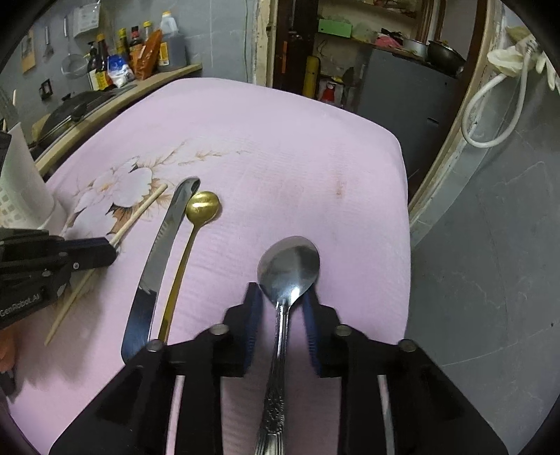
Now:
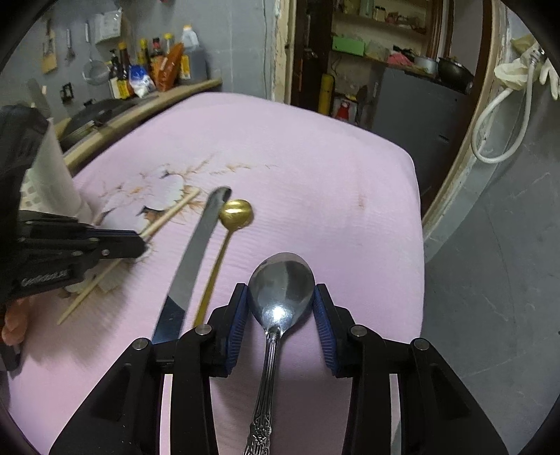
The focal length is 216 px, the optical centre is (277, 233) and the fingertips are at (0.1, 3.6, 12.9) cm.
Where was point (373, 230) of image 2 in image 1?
[354, 221]
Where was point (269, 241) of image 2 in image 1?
[238, 236]
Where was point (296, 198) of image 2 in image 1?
[269, 187]
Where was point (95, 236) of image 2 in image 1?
[64, 249]
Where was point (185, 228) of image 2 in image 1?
[152, 225]
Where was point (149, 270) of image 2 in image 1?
[120, 274]
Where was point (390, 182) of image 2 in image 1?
[375, 168]
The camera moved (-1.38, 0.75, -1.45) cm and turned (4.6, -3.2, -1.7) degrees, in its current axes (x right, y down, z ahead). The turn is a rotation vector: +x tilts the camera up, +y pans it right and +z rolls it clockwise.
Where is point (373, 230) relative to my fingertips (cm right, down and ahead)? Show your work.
Same point in image 1: (354, 221)
Lens distortion: too large to triangulate
Depth ≈ 17.3 cm
Right of the camera ≈ 8.2 cm
Down from the camera ≈ -0.2 cm
Offset = (right, down, depth) − fingertips = (8.2, -0.2, 17.3) − (0.1, 3.6, 12.9) = (8.1, -3.8, 4.4) cm
Would the fingertips close on that exact spot? no
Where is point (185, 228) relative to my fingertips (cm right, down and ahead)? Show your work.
Same point in image 1: (152, 225)
Lens distortion: too large to triangulate
Depth ≈ 17.4 cm
Right of the camera ≈ -8.0 cm
Down from the camera ≈ -0.4 cm
Offset = (right, down, depth) − fingertips = (-8.0, -0.4, 17.4) − (0.1, 3.6, 12.9) = (-8.1, -4.0, 4.5) cm
Would the fingertips close on that exact spot? no
